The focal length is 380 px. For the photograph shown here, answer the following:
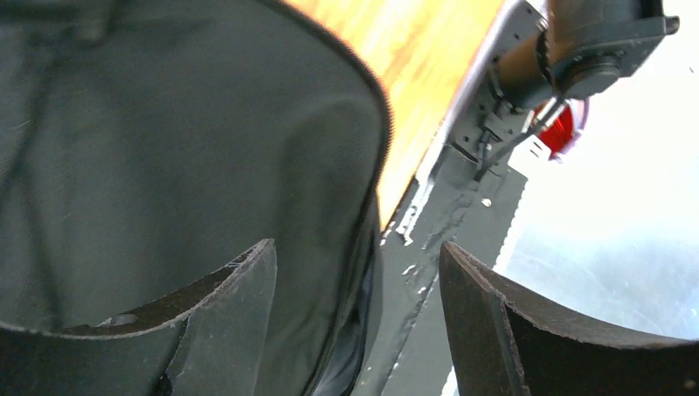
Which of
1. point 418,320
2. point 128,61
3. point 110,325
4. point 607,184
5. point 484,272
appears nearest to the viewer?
point 110,325

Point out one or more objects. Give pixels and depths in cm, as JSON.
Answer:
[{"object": "metal rail", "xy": [426, 165], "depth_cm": 35.5}]

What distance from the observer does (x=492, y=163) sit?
37.2cm

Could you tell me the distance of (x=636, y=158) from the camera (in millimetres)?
466

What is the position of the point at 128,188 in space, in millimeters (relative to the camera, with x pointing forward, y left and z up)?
(214, 124, 5)

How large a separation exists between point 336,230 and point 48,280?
150mm

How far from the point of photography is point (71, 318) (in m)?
0.195

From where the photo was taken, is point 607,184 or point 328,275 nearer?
point 328,275

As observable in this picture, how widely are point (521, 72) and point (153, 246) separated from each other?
33.6cm

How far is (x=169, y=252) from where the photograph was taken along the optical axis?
21.7cm

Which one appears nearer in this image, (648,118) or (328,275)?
(328,275)

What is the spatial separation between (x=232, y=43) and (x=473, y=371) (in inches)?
7.55

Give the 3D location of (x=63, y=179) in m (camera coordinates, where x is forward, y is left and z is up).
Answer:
(0.196, 0.147, 0.009)

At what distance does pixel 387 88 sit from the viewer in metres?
0.350

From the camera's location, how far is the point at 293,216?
0.750 feet

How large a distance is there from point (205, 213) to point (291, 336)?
90mm

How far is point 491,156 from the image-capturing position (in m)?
0.372

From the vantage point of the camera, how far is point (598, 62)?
10.65 inches
